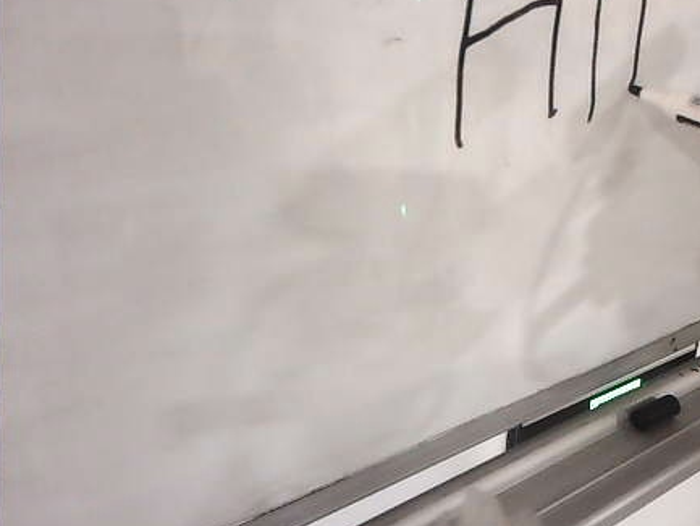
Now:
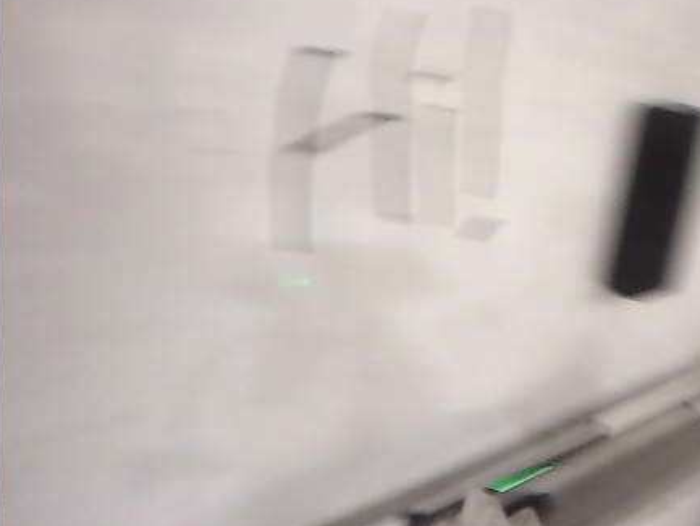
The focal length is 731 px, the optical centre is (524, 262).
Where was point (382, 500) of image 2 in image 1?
[526, 397]
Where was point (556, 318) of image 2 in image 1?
[692, 218]
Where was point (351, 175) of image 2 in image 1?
[512, 64]
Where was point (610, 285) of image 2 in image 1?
out of view
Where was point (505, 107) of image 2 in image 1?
out of view
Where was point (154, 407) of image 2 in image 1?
[335, 299]
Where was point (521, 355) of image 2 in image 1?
[657, 256]
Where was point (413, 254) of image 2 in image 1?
[565, 149]
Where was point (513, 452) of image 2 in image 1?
[644, 354]
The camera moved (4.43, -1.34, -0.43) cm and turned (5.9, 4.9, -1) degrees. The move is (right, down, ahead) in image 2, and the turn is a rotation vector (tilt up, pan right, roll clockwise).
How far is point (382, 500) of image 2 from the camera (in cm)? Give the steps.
In image 1: (526, 397)
Lens distortion: small
Without the rotation = (526, 397) rotated by (-5.9, -4.9, 1) degrees = (459, 477)
Shift in x = 459 - 382 = 77 px
Pixels from centre = 459 - 524 = -65 px
Depth = (focal length × move right - pixels from centre × move ahead) / shift = (731 × 4.43 - (-65) × (-0.43)) / 77 = (3238.33 - 27.95) / 77 = 3210.38 / 77 = 41.7 cm
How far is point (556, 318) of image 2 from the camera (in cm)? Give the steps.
In image 1: (692, 218)
Lens distortion: small
Without the rotation = (692, 218) rotated by (-5.9, -4.9, 1) degrees = (627, 296)
Shift in x = 627 - 556 = 71 px
Pixels from centre = 627 - 524 = 103 px
Depth = (focal length × move right - pixels from centre × move ahead) / shift = (731 × 4.43 - 103 × (-0.43)) / 71 = (3238.33 - (-44.29)) / 71 = 3282.62 / 71 = 46.2 cm
